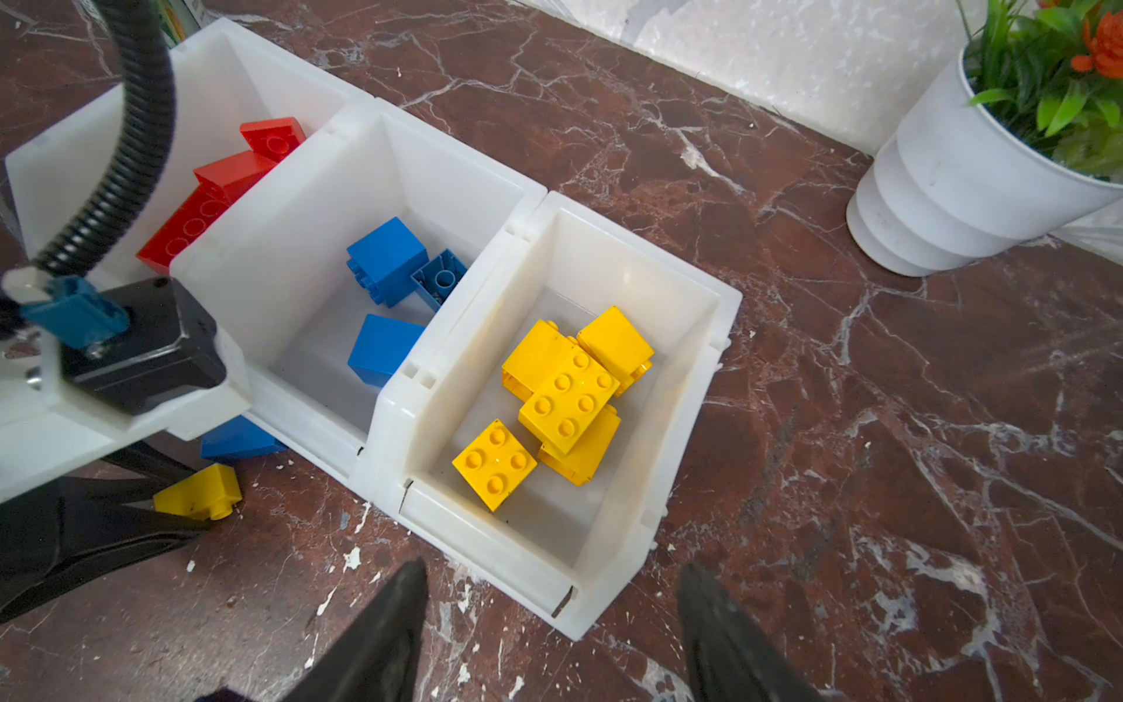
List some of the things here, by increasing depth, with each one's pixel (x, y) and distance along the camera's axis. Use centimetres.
- white plastic bin: [272, 270]; 21.8 cm
- white plastic bin: [562, 550]; 23.0 cm
- blue toy brick: [382, 344]; 23.1 cm
- red toy brick: [226, 180]; 24.9 cm
- blue toy brick: [383, 262]; 25.1 cm
- white flower pot: [952, 188]; 26.0 cm
- blue toy brick: [436, 280]; 26.2 cm
- white plastic bin: [228, 76]; 26.6 cm
- red toy brick: [200, 209]; 26.6 cm
- red toy brick: [274, 139]; 27.4 cm

